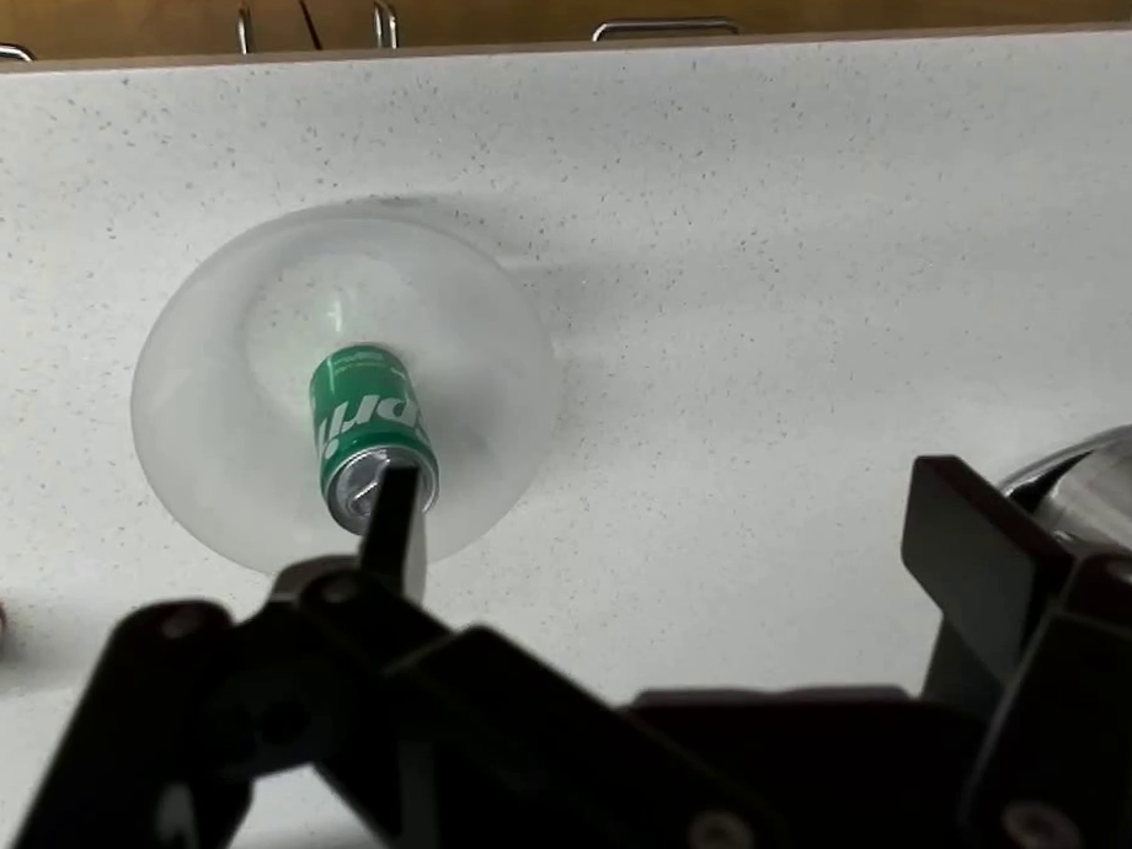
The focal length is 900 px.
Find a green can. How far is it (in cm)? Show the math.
Pixel: (370, 434)
Edge pixels: (318, 451), (420, 419)
Size in the image = √((420 - 318)² + (451 - 419)²) = 107 px
Physical size ≈ 5.2 cm
Distance = focal length · physical size / size in the image = 900 · 5.2 / 107 = 43.7 cm
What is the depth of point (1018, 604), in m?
0.129
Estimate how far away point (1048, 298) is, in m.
0.594
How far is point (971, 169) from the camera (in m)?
0.533
